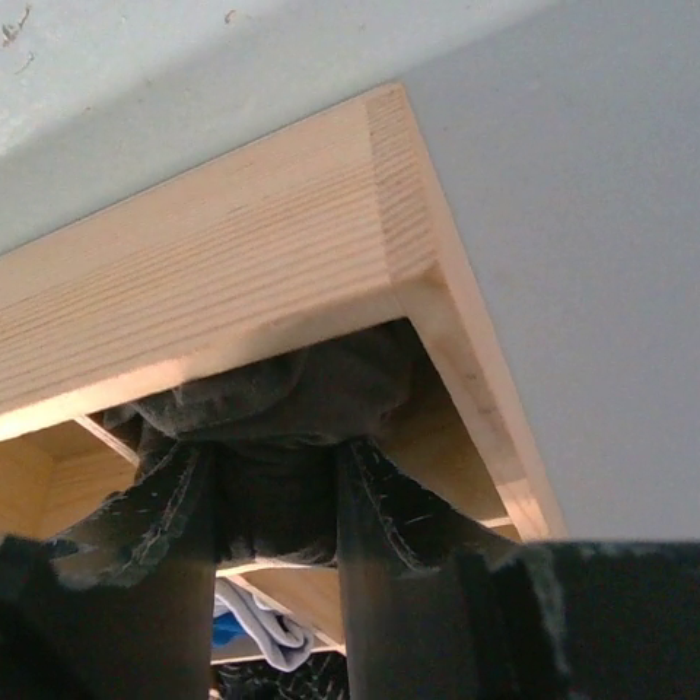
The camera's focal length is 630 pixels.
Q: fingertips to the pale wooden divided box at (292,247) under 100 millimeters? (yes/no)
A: Yes.
